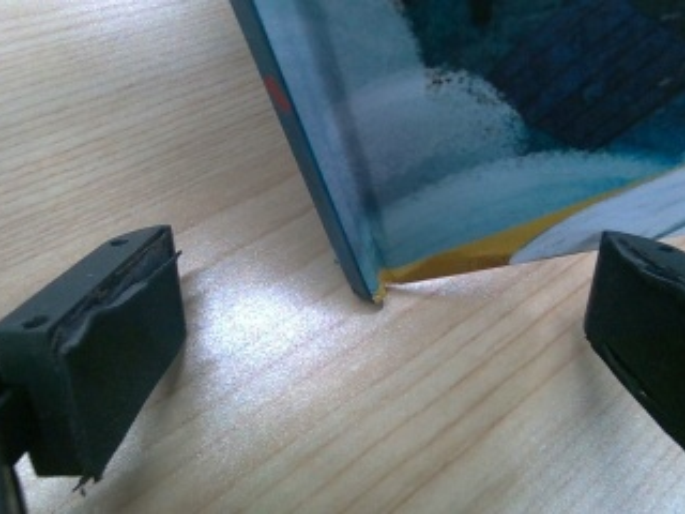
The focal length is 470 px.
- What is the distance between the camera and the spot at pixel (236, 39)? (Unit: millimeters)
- About 134 mm.
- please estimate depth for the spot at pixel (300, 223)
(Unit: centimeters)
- About 11.3 cm.
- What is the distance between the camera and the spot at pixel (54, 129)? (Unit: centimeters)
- About 11.6 cm.
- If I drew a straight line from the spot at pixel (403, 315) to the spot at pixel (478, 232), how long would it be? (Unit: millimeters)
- About 25 mm.
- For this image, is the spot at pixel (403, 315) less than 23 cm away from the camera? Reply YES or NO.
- YES.
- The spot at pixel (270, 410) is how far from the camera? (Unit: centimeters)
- About 9.5 cm.
